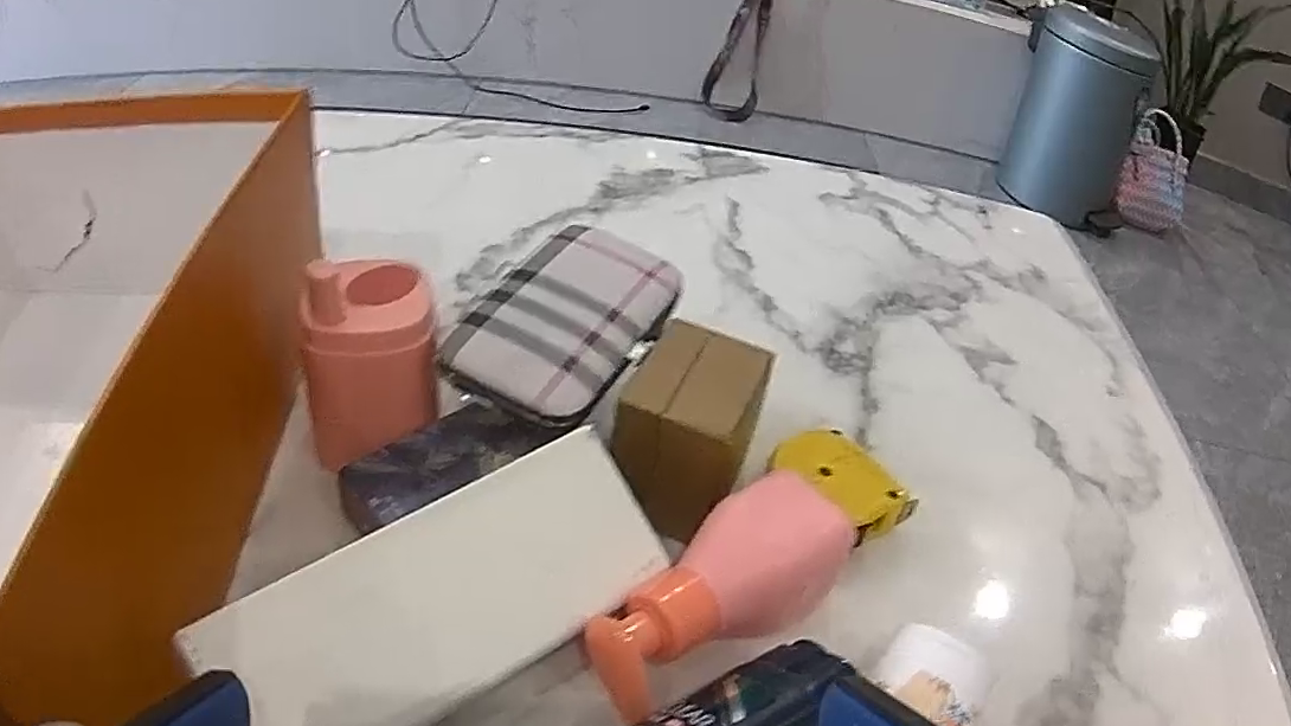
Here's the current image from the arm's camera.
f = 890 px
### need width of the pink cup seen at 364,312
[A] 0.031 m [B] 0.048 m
B

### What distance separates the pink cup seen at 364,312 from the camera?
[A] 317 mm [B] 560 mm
A

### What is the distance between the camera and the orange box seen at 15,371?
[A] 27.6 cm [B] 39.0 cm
B

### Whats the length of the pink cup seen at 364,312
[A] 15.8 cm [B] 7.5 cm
B

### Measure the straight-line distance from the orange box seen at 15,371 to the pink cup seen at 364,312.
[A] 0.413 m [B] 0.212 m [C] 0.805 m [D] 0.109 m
B

